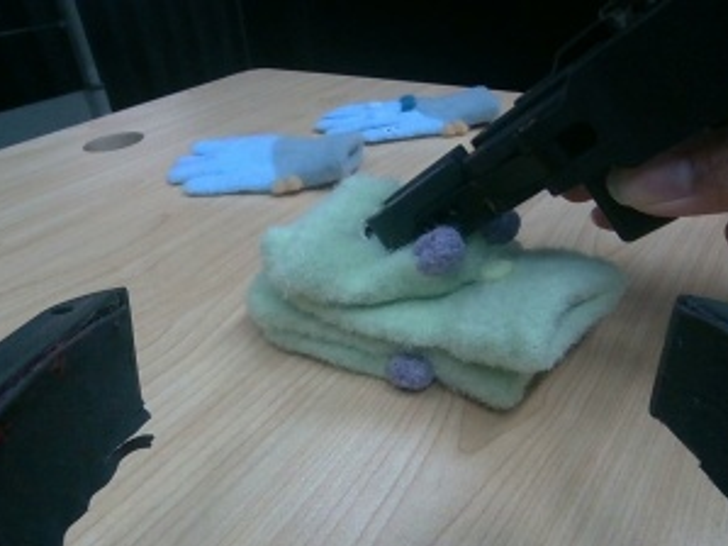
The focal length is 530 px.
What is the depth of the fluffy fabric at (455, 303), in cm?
17.5
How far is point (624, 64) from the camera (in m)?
0.118
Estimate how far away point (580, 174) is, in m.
0.136
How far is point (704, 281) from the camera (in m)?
0.219
